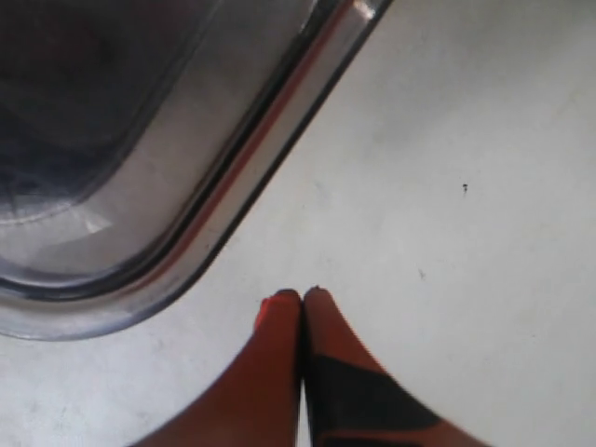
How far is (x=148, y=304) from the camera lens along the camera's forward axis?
112mm

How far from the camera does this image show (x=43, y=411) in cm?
18.8

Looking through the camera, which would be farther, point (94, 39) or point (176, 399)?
point (176, 399)

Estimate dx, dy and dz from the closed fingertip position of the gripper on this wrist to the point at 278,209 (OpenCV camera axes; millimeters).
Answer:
(-9, -29, 62)

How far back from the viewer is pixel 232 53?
170 millimetres

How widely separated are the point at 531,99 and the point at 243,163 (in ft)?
0.43

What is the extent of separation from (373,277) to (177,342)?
0.09m

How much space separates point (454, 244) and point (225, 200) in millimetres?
116

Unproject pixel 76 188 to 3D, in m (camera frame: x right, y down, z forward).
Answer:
(-0.083, -0.005, 0.174)

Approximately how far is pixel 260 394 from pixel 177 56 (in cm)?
13.5

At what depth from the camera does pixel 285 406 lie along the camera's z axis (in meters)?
0.07

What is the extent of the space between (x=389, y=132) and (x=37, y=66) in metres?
0.13

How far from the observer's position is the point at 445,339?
19.7 centimetres

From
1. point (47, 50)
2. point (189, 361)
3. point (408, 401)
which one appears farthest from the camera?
point (189, 361)

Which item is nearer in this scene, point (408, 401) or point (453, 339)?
point (408, 401)

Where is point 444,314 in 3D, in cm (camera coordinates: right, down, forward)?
(6.2, 4.7, 19.5)

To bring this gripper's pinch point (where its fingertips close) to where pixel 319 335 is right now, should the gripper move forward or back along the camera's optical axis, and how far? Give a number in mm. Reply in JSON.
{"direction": "back", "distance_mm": 28}

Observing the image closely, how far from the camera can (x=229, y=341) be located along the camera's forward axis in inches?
7.47

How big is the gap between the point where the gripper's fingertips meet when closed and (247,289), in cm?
7.1

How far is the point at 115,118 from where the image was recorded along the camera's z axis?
0.17 meters

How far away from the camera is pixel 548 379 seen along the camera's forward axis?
8.02 inches

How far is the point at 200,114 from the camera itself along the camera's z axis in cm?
17.2

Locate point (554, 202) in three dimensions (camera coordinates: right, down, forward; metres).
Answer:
(0.106, 0.000, 0.191)

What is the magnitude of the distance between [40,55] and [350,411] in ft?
0.55

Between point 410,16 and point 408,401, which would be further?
point 410,16

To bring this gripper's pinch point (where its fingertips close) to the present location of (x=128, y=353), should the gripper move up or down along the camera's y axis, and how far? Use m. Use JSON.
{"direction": "down", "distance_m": 0.029}

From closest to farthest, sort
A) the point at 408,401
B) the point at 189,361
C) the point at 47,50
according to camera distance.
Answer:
the point at 408,401 < the point at 47,50 < the point at 189,361
